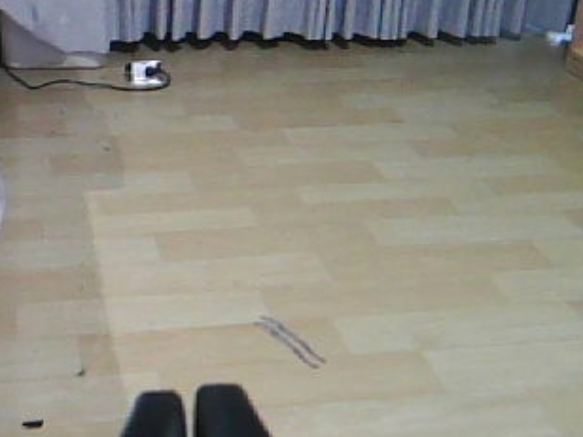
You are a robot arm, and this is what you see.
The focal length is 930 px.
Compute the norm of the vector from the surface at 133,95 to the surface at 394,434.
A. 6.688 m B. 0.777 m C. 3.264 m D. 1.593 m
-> D
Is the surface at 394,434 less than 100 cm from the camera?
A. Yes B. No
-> B
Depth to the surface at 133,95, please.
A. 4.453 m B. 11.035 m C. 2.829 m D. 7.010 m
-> C
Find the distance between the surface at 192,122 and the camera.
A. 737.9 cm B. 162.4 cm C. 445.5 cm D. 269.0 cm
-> D
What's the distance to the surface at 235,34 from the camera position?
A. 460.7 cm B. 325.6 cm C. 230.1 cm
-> B
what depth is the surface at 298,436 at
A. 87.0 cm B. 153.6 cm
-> B
